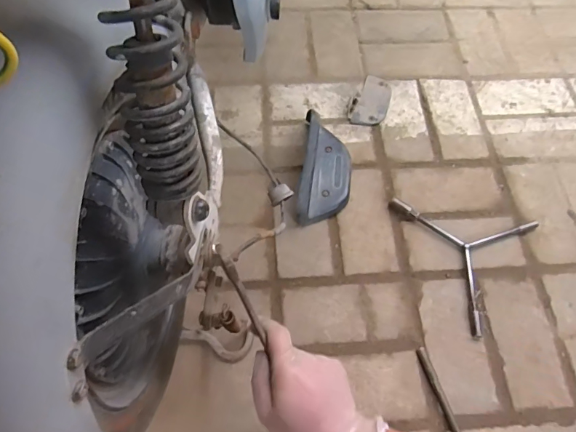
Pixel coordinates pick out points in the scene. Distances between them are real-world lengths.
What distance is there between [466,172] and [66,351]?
65.8 centimetres

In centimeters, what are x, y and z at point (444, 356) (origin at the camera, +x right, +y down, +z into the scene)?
(21.5, 19.3, 56.6)

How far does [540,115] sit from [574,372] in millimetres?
448

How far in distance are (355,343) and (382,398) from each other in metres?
0.077

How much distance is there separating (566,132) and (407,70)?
0.302 metres

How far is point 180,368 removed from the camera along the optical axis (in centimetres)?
54.4

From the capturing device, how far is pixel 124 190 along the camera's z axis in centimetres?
32.7

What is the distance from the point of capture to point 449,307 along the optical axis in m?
0.597

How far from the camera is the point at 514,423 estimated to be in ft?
1.762

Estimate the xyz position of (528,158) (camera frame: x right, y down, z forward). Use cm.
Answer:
(41.7, -10.0, 71.5)

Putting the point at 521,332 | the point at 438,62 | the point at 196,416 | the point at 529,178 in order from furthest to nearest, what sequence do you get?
the point at 438,62, the point at 529,178, the point at 521,332, the point at 196,416

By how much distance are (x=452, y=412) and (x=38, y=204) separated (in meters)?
0.541

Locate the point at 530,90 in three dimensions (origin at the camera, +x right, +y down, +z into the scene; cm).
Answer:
(46.0, -23.8, 78.3)

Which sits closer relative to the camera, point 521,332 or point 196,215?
point 196,215

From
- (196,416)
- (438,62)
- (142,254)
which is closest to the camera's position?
(142,254)

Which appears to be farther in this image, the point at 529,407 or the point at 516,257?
the point at 516,257

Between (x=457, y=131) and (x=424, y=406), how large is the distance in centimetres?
46.0

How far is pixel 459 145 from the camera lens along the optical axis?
0.723 metres

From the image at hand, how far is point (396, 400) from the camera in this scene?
1.778ft

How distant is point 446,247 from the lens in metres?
0.635

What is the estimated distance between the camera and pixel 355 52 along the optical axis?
0.814 meters

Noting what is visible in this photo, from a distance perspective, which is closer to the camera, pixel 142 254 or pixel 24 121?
pixel 24 121

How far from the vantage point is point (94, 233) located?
0.965 ft
